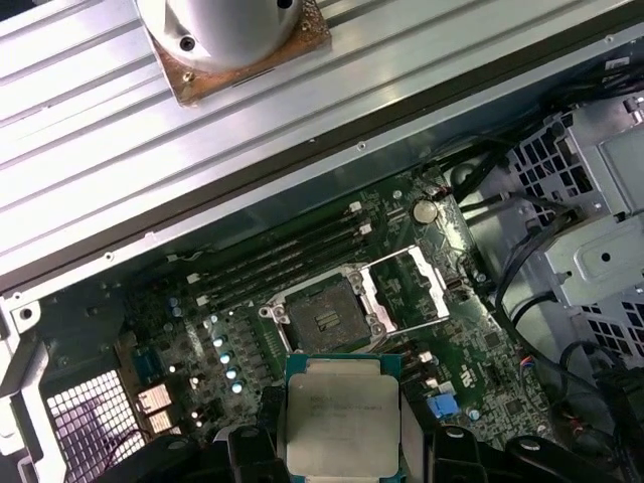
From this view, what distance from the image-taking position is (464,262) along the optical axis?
34.3 cm

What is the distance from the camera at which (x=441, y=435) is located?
0.364 ft

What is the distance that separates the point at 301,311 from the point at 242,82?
0.220 m

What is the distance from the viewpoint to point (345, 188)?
323 mm

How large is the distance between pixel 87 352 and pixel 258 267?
140 millimetres

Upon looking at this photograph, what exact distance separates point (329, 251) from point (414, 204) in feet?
0.273

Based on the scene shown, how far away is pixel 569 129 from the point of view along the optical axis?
0.269 m

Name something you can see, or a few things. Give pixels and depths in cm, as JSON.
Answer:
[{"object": "cpu cover", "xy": [418, 287], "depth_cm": 34.2}]

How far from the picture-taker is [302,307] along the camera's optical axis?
13.37 inches

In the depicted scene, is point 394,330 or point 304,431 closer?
point 304,431

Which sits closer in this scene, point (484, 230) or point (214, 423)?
point (214, 423)

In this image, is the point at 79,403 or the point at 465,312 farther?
the point at 465,312

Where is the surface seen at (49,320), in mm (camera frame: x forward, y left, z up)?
(215, 147, -41)

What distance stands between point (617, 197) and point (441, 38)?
0.214m

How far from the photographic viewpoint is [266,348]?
1.112 feet

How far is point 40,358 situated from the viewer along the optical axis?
0.694 feet

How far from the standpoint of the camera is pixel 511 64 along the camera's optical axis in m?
0.198

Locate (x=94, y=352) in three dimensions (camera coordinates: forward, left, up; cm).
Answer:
(26.7, 15.2, -7.2)
